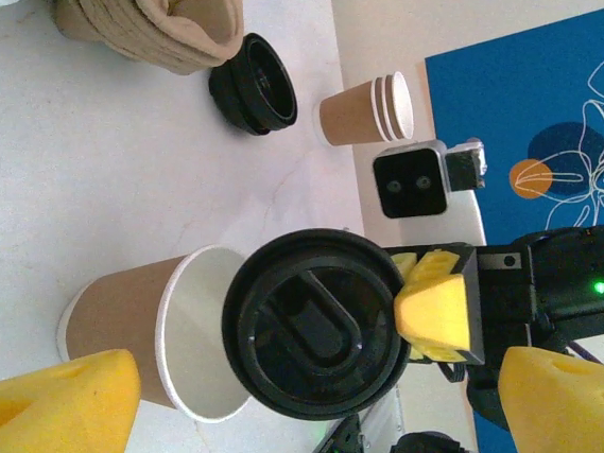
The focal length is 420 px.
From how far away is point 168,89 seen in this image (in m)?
0.33

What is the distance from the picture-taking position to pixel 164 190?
12.30 inches

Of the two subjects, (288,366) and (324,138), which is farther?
(324,138)

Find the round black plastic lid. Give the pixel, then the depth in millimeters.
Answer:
(311, 326), 180 millimeters

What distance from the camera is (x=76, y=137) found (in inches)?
10.02

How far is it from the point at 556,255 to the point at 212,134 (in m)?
0.29

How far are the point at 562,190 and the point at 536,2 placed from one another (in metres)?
0.29

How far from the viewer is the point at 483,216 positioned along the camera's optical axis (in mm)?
674

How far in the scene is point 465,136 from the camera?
67.6 cm

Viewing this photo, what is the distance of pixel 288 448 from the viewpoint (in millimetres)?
421

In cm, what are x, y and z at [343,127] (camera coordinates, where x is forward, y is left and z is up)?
(54.4, -5.5, 13.0)

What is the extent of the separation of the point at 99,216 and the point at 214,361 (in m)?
0.12

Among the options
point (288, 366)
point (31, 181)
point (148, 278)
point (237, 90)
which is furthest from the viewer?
point (237, 90)

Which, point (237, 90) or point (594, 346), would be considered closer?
point (237, 90)

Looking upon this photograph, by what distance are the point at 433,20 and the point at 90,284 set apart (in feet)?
2.20

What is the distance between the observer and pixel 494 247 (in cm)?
24.1

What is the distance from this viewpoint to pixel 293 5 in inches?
21.63

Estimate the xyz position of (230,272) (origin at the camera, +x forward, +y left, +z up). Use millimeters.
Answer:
(241, 41, -26)
